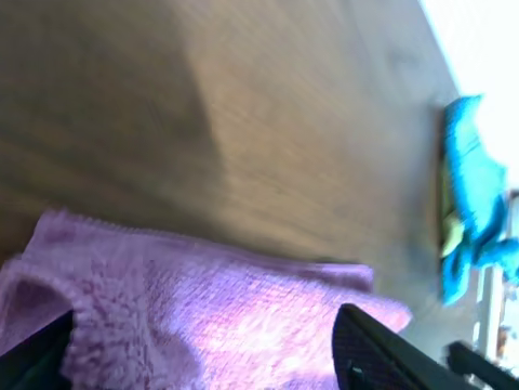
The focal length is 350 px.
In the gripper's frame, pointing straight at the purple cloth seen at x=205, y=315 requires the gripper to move down.
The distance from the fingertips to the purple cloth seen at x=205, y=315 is 4 centimeters.
